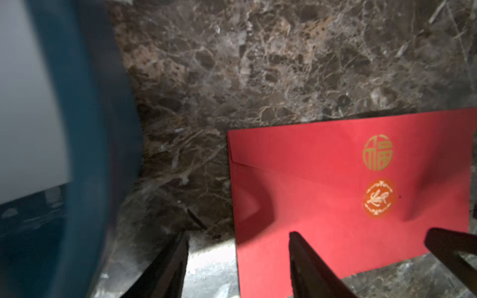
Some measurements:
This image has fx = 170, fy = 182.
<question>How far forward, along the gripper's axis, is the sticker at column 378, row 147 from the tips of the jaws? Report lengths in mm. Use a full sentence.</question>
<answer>The sticker at column 378, row 147 lies ahead of the gripper tips, along the gripper axis, by 46 mm.</answer>
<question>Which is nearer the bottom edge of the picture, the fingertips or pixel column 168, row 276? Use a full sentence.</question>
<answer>Pixel column 168, row 276 is closer to the bottom edge than the fingertips.</answer>
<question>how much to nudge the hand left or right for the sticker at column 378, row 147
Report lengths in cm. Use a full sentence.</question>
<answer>The arm's lateral step to align the jaws with the sticker at column 378, row 147 is 10.5 cm to the right.</answer>
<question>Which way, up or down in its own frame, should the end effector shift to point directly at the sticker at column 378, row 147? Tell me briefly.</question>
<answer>It's up in the gripper's frame.</answer>
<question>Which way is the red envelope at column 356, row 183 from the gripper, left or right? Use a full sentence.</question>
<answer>To line up with the red envelope at column 356, row 183, the gripper must shift right.</answer>
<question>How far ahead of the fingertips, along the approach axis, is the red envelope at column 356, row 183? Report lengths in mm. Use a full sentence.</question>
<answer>The axial distance from the jaws to the red envelope at column 356, row 183 is 33 mm.</answer>
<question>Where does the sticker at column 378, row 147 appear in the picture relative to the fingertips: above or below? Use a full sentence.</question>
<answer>In the picture, the sticker at column 378, row 147 is above the fingertips.</answer>
